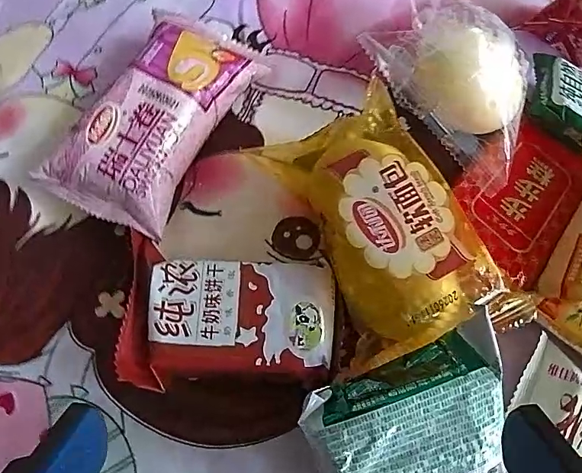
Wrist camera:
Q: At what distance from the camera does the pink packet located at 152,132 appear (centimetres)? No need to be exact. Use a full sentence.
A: In this image, the depth of the pink packet located at 152,132 is roughly 18 cm.
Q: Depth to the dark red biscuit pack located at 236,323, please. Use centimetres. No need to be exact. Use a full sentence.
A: The range from the camera to the dark red biscuit pack located at 236,323 is 16 cm.
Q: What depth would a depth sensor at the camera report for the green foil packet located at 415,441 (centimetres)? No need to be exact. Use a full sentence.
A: In this image, the depth of the green foil packet located at 415,441 is roughly 13 cm.
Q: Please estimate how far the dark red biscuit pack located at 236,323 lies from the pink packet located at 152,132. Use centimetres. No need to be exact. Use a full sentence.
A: Measured point to point, the dark red biscuit pack located at 236,323 and the pink packet located at 152,132 are 8 cm apart.
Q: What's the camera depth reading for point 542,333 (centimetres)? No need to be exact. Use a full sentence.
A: From where the picture was taken, point 542,333 is about 16 cm away.
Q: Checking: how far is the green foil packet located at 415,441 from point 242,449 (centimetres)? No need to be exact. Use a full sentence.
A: The distance separating the green foil packet located at 415,441 and point 242,449 is roughly 6 cm.
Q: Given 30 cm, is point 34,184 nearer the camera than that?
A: Yep.
